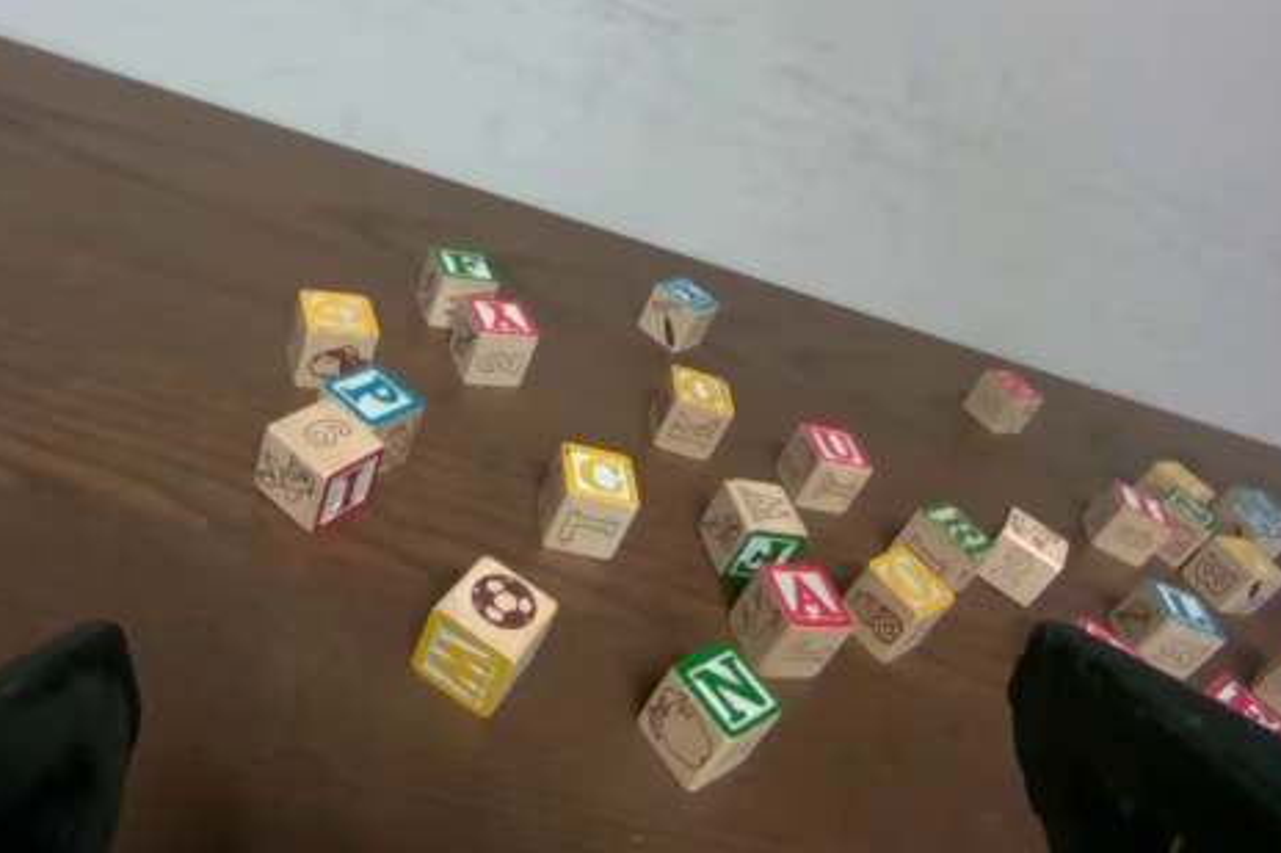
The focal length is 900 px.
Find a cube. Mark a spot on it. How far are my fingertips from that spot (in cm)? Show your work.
Where the fingertips would meet: pixel (558, 675), depth ≈ 9.5 cm
Cube: pixel (490, 619), depth ≈ 27.1 cm
Ahead = object depth - fingertip depth = 27.1 - 9.5 = 17.6 cm
Right of the fingertips ≈ -2.2 cm
Down from the fingertips ≈ 4.6 cm
Total distance = √(ahead² + right² + down²) = √(17.6² + (-2.2)² + 4.6²) = 18.3 cm
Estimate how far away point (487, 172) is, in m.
0.61
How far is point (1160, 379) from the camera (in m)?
0.73
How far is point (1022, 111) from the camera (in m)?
0.60
